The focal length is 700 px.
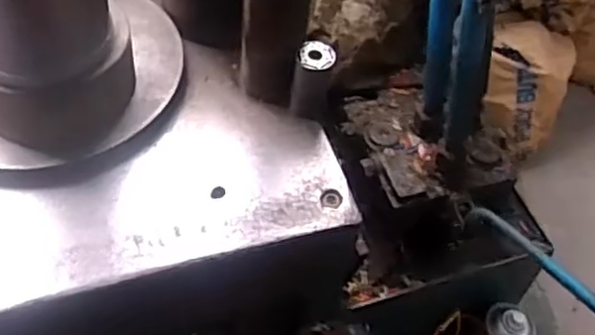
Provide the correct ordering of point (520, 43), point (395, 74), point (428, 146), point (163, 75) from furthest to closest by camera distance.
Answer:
point (520, 43) > point (395, 74) > point (428, 146) > point (163, 75)

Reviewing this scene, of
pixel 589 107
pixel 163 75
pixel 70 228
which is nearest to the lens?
pixel 70 228

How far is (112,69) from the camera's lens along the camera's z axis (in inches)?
24.61

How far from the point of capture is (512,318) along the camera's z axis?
88.9 centimetres

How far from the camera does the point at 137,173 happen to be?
2.128ft

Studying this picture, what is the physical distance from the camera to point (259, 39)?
0.66m

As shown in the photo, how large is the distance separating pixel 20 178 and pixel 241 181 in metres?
0.20

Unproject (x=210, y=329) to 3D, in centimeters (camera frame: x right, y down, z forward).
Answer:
(-10.0, 18.5, 84.3)

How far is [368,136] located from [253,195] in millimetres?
210

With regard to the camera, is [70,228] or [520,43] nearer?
[70,228]

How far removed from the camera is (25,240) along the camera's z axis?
605 mm

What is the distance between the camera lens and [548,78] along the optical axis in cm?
116.6

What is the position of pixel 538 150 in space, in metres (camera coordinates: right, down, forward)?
(0.434, -0.033, 1.249)

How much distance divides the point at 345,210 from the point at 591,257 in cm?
70.1

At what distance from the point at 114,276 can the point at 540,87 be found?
0.84m

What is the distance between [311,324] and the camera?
77.3 centimetres

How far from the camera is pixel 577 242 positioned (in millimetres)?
1190

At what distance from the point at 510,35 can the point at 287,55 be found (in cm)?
64.5

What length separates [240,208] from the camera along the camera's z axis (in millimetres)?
641

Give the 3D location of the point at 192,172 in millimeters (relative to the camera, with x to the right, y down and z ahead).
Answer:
(-97, 3, 659)

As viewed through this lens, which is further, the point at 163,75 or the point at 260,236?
the point at 163,75

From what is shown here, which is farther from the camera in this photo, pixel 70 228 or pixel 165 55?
pixel 165 55

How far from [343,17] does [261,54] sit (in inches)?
8.32
